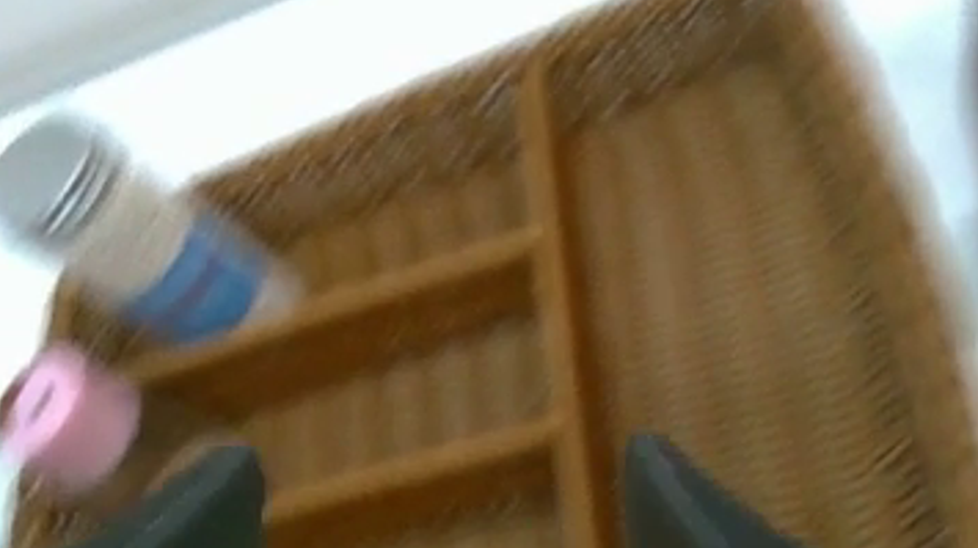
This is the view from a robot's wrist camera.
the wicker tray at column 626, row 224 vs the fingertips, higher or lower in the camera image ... higher
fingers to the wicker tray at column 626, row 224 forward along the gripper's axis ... 254 mm
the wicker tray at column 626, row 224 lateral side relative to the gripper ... right
